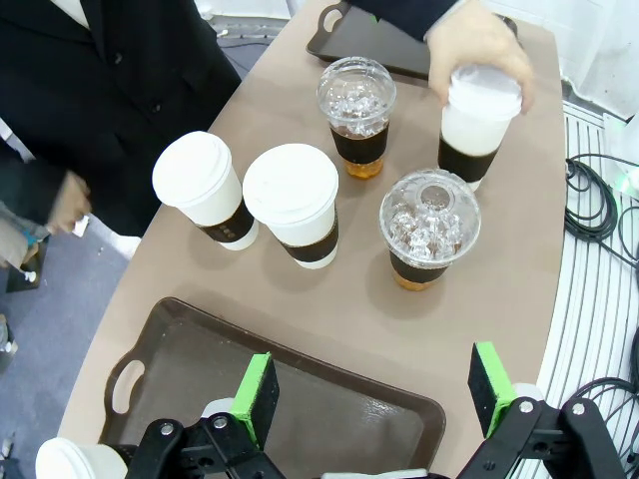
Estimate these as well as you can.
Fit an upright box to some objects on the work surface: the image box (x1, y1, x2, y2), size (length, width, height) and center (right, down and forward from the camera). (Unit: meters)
1. clear plastic cup: [379, 170, 481, 291]; [0.089, 0.080, 0.165]; [0.109, 0.006, 0.372] m
2. clear plastic cup: [317, 57, 396, 179]; [0.084, 0.075, 0.169]; [0.052, -0.141, 0.444] m

